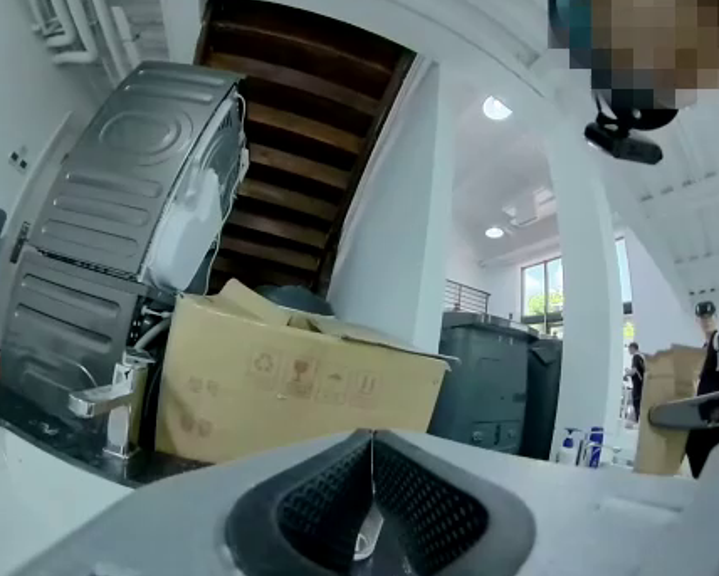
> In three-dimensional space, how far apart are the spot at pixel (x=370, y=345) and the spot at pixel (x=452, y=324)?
approx. 64.6 cm
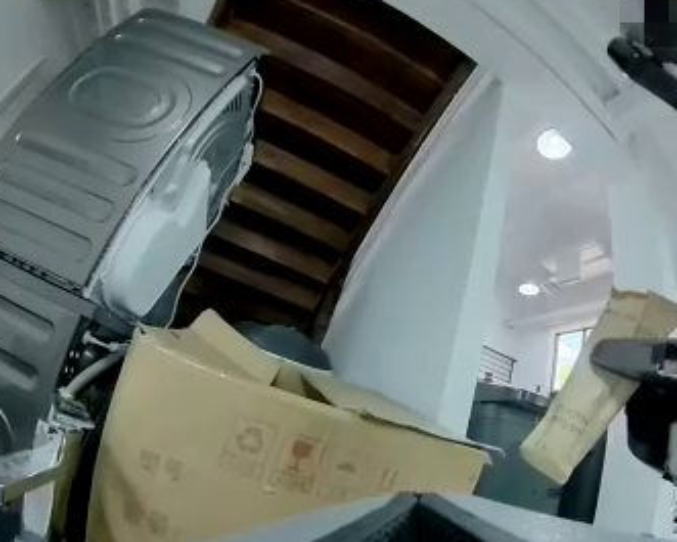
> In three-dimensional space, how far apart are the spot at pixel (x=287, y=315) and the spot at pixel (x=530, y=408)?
approx. 193.5 cm
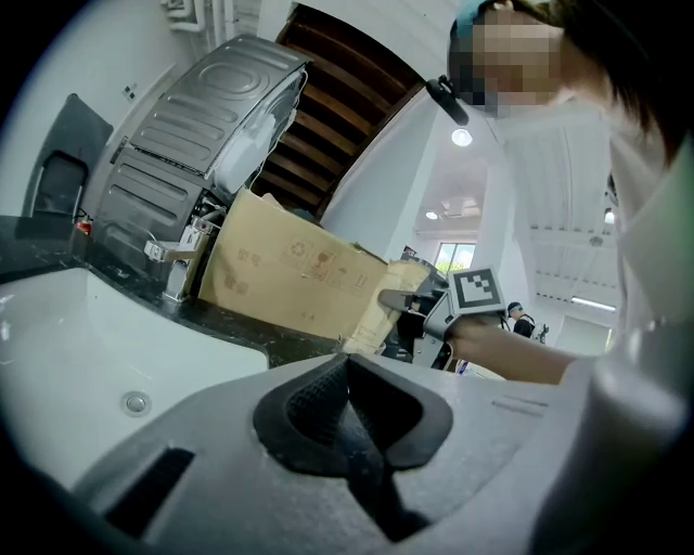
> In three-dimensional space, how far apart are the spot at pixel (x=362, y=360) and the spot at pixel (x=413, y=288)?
approx. 22.7 cm
